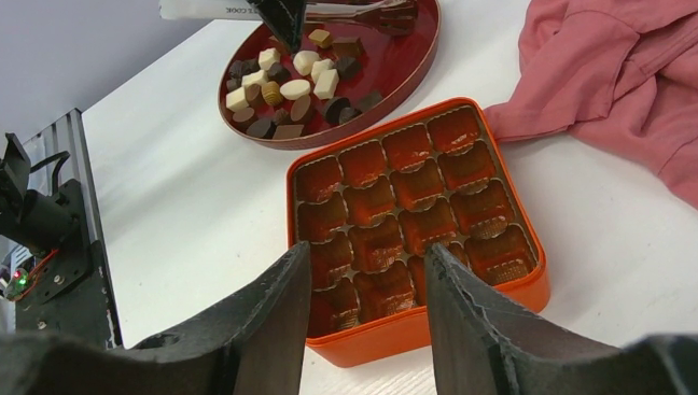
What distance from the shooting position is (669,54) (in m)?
0.368

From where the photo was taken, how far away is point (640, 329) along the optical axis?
11.65 inches

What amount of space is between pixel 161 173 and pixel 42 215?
13.9cm

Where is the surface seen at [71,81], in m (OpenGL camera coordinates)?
(-0.469, 0.197, -0.808)

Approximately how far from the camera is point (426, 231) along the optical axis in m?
0.370

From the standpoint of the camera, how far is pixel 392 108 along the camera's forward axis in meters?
0.500

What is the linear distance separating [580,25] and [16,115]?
85.9 centimetres

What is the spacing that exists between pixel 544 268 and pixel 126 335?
407 millimetres

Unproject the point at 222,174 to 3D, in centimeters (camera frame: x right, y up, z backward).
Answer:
(-15.0, 2.7, -56.4)

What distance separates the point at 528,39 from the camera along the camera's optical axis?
449 millimetres

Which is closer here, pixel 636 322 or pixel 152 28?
pixel 636 322

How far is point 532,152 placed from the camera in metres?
0.407

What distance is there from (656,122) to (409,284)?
0.775 ft

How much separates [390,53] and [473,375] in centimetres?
53.0

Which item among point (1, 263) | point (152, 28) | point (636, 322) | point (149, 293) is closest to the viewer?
point (636, 322)

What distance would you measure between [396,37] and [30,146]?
2.142 ft

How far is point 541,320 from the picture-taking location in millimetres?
84

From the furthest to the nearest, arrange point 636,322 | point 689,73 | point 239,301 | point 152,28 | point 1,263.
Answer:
point 152,28, point 1,263, point 689,73, point 636,322, point 239,301

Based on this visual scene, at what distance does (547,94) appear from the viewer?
388 millimetres

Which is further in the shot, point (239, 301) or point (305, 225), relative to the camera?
point (305, 225)

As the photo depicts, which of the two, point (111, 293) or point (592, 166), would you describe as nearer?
point (592, 166)

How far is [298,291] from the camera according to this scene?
0.383 ft

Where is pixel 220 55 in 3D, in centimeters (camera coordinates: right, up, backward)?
(-19.9, 22.1, -73.4)
